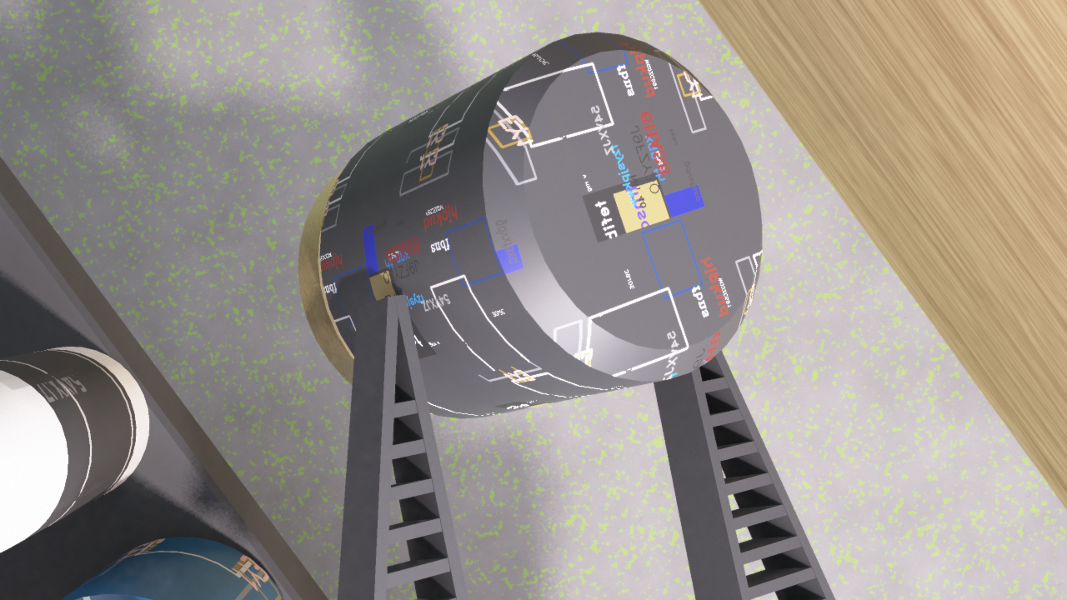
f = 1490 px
For this image, determine the depth of the spot at pixel (x=72, y=416).
Options: 38.2 cm | 17.5 cm
38.2 cm
Tell me the distance from the viewpoint to the jar at (x=545, y=231).
Options: 53.6 cm | 30.3 cm
30.3 cm
farther from camera: the spot at pixel (x=422, y=598) or the spot at pixel (x=498, y=554)?
Options: the spot at pixel (x=498, y=554) | the spot at pixel (x=422, y=598)
the spot at pixel (x=498, y=554)
How far is the jar at (x=545, y=231) to the spot at pixel (x=422, y=598)?
Options: 9.1 cm | 17.9 cm
9.1 cm
From the camera, how far is the spot at pixel (x=355, y=251)?
Options: 52.4 cm | 34.6 cm
34.6 cm
